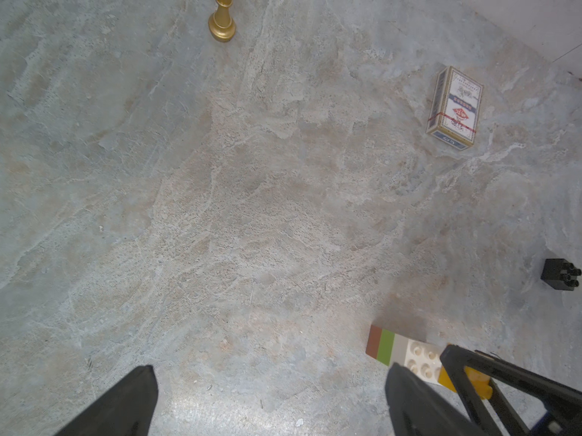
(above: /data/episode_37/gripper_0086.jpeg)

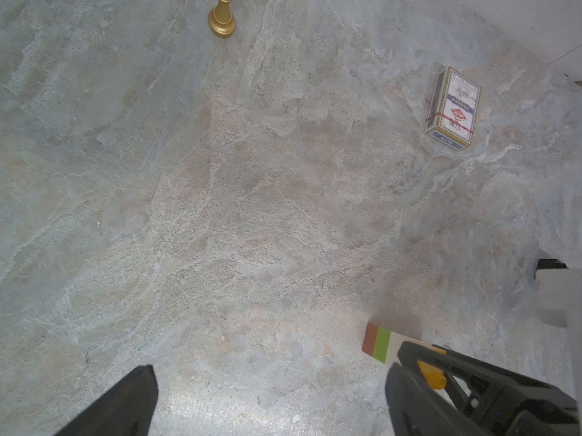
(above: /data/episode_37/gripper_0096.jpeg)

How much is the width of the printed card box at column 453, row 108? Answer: 6.4 centimeters
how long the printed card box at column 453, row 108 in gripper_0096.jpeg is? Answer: 9.1 centimeters
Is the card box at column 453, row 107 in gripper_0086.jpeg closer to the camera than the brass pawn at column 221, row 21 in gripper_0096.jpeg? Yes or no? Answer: no
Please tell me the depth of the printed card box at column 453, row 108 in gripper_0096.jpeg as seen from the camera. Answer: 31.8 centimeters
